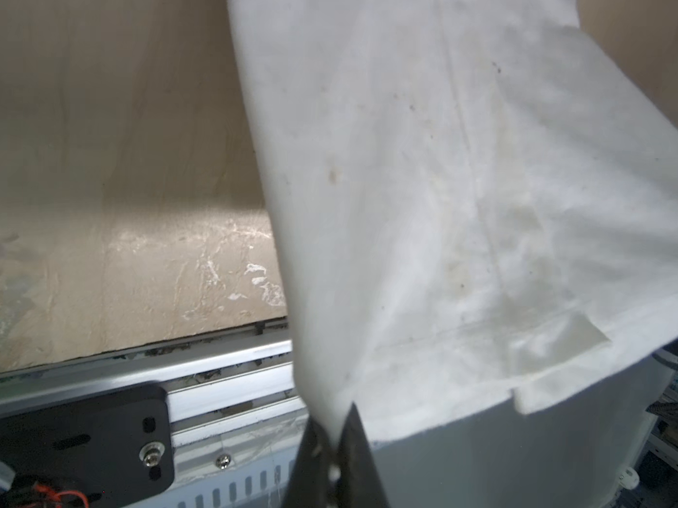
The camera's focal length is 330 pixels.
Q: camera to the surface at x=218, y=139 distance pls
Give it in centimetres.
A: ~15.5 cm
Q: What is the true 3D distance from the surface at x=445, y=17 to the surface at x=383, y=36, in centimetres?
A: ~3.9 cm
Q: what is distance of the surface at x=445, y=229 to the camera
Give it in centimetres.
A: ~12.6 cm
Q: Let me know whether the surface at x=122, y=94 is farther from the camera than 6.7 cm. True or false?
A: True
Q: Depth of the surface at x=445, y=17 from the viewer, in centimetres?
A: ~14.7 cm
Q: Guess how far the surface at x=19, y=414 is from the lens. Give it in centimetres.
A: ~16.0 cm
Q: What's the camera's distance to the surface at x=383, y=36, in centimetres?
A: ~13.2 cm
